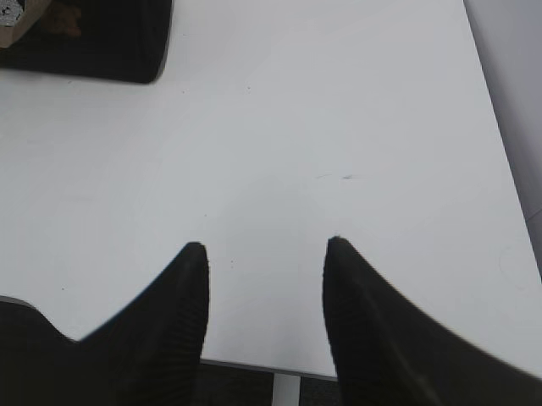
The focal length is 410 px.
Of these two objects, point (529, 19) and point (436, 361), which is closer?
point (436, 361)

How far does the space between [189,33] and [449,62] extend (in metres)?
0.32

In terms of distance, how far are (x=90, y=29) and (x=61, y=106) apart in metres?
0.08

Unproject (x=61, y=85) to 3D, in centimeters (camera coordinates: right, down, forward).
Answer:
(-21.0, -10.1, 41.6)

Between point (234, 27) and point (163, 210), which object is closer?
point (163, 210)

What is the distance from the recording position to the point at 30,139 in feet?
1.24

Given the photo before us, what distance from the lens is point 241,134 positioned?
41.4 centimetres

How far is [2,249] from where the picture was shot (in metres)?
0.32

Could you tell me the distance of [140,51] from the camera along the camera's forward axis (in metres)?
0.41

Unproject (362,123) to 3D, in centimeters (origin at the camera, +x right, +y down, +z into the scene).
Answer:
(9.6, -6.8, 44.5)

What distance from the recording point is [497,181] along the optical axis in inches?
16.74

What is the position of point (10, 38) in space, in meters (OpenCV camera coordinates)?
(-0.234, -0.133, 0.373)

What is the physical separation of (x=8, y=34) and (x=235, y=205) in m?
0.25

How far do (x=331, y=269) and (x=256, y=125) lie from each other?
0.33m

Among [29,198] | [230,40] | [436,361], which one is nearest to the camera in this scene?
[436,361]

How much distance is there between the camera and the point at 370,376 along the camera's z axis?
0.08 meters

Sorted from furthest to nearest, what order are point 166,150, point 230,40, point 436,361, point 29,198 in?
point 230,40
point 166,150
point 29,198
point 436,361

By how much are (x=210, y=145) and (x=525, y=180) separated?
335 mm

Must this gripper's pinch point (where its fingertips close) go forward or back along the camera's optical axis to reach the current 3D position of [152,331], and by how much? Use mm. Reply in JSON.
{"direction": "back", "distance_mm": 46}

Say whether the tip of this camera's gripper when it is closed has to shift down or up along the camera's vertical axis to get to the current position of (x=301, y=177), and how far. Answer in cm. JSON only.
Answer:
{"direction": "up", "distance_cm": 3.5}

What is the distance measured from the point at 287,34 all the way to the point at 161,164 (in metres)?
0.24

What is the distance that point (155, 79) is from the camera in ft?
1.44

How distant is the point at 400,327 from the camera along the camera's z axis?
0.08 metres

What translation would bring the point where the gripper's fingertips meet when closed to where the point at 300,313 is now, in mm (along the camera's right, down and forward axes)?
(22, 72, 201)

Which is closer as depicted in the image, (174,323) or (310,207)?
(174,323)

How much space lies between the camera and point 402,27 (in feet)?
1.81

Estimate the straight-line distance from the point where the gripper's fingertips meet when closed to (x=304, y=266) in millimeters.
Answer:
228
